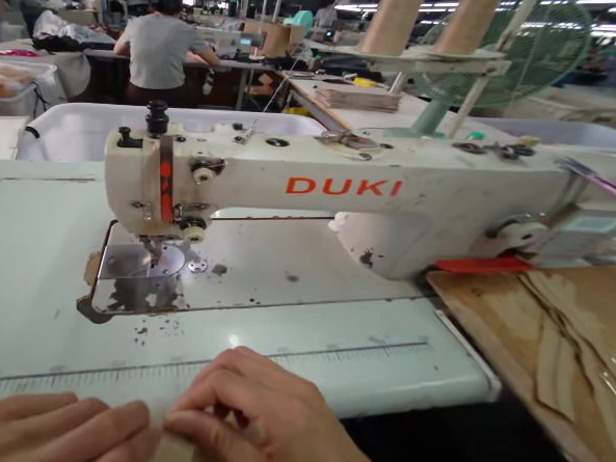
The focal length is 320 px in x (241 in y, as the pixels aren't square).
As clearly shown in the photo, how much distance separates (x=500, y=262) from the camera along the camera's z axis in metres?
0.465

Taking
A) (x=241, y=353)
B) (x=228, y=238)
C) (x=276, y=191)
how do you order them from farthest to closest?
1. (x=228, y=238)
2. (x=276, y=191)
3. (x=241, y=353)

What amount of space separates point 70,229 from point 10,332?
0.172 metres

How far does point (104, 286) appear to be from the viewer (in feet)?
1.090

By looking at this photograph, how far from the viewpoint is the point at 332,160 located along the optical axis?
28.1 centimetres

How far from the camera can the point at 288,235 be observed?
49.1 cm

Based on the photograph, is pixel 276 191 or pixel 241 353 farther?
pixel 276 191

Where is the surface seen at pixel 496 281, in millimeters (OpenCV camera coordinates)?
(220, 74, 495)

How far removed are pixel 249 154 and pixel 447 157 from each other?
0.188 metres

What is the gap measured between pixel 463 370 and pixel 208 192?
0.336 metres

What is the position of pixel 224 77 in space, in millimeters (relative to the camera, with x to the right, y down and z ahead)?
(-526, -1372, 1924)

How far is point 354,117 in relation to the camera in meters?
1.275

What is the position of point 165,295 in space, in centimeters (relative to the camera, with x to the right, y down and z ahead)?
(-15.5, 9.6, 34.8)

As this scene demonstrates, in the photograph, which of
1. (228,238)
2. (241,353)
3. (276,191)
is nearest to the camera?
(241,353)

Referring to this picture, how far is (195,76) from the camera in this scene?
186.4 centimetres

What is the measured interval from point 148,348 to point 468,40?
2.197ft

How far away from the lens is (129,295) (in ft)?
1.091

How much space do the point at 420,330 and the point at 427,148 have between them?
254 millimetres

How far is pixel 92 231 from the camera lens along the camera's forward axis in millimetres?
383

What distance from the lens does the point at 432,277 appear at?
0.459 metres

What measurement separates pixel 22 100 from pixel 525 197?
1.561 m

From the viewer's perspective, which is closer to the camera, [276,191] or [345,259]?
[276,191]
